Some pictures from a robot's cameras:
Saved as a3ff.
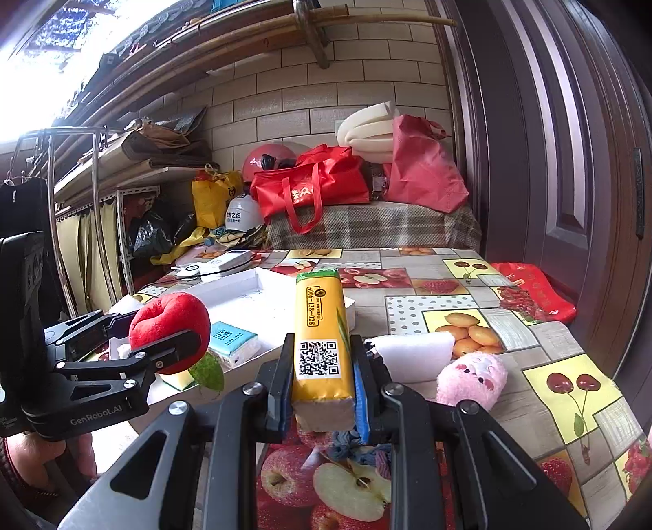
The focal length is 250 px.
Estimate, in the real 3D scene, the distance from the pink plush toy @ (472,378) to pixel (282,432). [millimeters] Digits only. 167
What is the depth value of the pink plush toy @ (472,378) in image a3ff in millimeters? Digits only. 162
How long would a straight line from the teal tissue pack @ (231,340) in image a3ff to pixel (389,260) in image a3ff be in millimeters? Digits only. 429
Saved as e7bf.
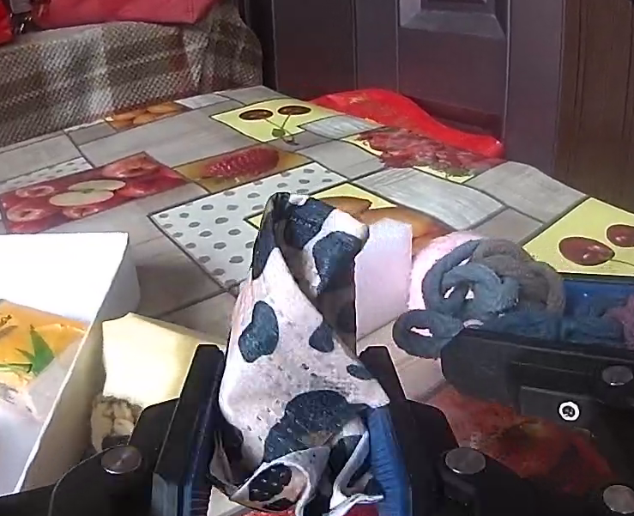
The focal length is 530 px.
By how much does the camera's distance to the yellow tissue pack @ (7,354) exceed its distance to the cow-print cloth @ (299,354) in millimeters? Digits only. 103
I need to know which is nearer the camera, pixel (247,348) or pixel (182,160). pixel (247,348)
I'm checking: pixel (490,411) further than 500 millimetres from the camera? no
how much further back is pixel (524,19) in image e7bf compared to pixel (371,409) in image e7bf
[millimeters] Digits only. 540
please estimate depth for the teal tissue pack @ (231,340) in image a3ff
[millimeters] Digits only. 248
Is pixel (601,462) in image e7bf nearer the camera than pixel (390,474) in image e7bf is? no
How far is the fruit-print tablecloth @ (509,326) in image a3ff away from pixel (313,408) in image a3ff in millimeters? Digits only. 320
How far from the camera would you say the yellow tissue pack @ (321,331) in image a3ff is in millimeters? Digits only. 105
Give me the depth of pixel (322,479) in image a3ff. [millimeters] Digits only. 130
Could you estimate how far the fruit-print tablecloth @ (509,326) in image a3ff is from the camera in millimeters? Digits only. 272
